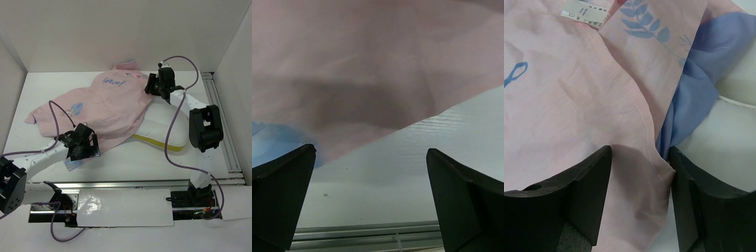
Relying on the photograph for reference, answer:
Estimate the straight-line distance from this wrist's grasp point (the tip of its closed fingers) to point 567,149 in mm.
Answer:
53

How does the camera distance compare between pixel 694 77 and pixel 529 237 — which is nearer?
pixel 529 237

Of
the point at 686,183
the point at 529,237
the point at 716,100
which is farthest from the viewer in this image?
the point at 716,100

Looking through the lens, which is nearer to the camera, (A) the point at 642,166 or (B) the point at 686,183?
(B) the point at 686,183

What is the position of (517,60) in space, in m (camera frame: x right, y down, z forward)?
(-0.105, -0.062, 0.201)

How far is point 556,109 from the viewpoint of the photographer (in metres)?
0.166

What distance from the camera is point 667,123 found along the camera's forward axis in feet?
0.483

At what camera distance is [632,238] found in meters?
0.136

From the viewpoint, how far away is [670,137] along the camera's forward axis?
5.84 inches

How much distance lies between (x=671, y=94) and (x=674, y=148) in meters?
0.041

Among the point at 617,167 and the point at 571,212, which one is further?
the point at 617,167

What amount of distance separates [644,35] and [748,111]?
107mm

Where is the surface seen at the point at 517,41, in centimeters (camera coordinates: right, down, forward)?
(-11.0, -8.3, 21.1)

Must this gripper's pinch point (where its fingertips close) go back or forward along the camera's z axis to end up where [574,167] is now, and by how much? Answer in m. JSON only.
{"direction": "back", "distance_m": 0.045}

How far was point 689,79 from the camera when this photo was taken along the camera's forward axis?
0.164 meters

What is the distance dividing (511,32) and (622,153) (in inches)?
7.16

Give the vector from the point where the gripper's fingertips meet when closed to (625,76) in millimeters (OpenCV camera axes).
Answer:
(-10, -54, 2)

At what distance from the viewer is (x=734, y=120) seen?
0.550ft

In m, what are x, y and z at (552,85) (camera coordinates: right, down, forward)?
(-0.063, -0.033, 0.173)

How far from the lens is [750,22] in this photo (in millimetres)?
203

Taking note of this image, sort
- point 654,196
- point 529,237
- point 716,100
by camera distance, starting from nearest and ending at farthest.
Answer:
point 529,237, point 654,196, point 716,100

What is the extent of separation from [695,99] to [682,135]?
31mm

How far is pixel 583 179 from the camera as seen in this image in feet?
0.288

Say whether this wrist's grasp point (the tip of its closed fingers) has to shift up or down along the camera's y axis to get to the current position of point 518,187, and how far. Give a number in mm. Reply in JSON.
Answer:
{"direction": "down", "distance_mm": 31}

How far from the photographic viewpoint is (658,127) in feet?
0.461

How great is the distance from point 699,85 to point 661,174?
8.4cm

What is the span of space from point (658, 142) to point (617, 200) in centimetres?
4.7
